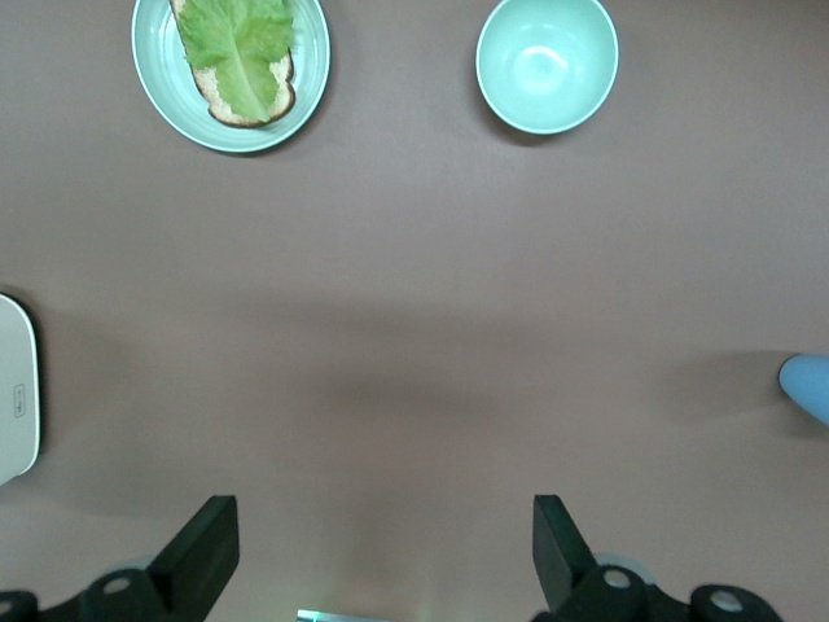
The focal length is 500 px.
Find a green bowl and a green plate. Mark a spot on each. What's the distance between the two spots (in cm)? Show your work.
Green bowl: at (548, 52), depth ≈ 50.8 cm
Green plate: at (162, 68), depth ≈ 51.3 cm
Offset in the image plane ≈ 39.6 cm
Depth offset = 51.3 - 50.8 = 0.5 cm
Total distance = √(offset in the image plane² + depth offset²) = √(39.6² + 0.5²) = 39.6 cm
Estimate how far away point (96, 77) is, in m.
0.527
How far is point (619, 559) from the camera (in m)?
0.650
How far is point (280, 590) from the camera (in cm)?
66.8
